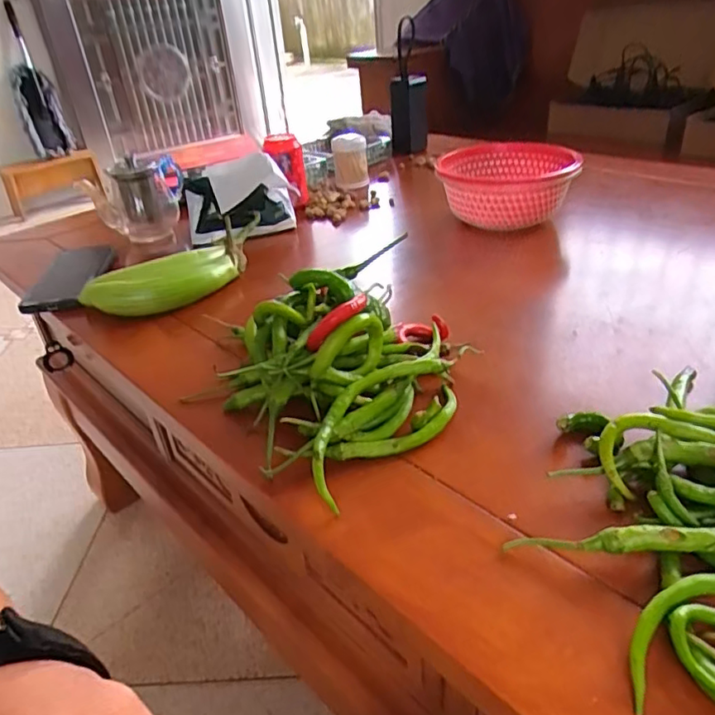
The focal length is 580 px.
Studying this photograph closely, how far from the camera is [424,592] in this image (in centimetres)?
31.7

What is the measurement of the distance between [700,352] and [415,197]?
605 mm

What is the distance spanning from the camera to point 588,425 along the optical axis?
15.83 inches

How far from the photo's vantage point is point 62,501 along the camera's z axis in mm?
1169

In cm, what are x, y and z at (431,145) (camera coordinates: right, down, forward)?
(14.6, -41.8, 114.3)

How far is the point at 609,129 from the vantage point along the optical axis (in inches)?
64.95

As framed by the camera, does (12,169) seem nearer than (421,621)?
No

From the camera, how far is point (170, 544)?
102.2cm

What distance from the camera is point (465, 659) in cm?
28.7

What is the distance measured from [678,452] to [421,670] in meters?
0.23

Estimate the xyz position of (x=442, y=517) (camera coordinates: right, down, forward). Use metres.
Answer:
(0.052, 0.098, 0.356)

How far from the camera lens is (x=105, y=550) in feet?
3.53

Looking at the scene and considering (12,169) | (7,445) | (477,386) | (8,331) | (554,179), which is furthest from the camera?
(12,169)

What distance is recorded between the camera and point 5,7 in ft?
6.71

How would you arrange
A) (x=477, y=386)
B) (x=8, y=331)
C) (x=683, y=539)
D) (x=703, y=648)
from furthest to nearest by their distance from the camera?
(x=8, y=331), (x=477, y=386), (x=683, y=539), (x=703, y=648)

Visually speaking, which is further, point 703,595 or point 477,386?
point 477,386

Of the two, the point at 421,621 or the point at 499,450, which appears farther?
the point at 499,450

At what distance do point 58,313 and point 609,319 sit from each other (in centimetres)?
57.8

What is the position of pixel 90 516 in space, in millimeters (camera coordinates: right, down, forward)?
(-517, 309, 1125)

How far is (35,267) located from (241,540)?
49.6cm

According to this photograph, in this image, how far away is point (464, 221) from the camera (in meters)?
0.75

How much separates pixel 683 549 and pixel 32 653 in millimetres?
300
